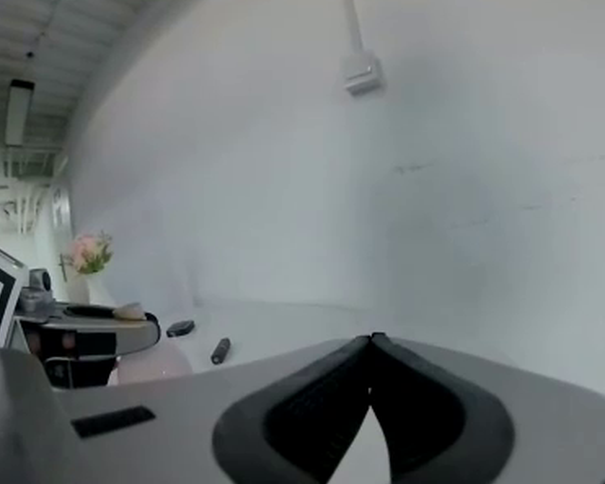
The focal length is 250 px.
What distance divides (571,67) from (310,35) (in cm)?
68.1

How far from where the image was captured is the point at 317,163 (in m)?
0.62

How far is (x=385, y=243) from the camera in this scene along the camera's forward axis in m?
0.56

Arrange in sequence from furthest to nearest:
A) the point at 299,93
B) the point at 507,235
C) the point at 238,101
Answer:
1. the point at 238,101
2. the point at 299,93
3. the point at 507,235

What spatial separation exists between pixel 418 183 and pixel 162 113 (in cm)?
109.3

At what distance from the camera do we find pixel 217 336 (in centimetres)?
60.1

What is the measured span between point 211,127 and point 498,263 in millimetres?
948

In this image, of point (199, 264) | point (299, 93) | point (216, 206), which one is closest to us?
point (299, 93)

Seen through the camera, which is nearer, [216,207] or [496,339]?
[496,339]

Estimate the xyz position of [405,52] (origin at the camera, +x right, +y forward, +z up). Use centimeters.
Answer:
(21.7, 44.5, 44.8)

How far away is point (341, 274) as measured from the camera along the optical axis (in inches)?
24.95

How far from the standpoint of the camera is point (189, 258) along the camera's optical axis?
97.6 cm

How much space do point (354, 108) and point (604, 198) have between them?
2.051 ft

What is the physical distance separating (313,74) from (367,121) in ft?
0.71

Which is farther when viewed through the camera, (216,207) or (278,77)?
(216,207)

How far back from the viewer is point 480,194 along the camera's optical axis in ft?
1.38

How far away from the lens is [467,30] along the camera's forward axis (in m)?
0.35

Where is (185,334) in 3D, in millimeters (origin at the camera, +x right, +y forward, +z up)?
(-315, 648, -243)

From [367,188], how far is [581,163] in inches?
19.52

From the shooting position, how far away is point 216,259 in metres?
0.89

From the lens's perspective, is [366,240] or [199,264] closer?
[366,240]

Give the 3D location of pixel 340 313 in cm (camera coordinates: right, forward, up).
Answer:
(8.9, 61.5, -18.2)

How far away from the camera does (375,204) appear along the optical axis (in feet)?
1.82
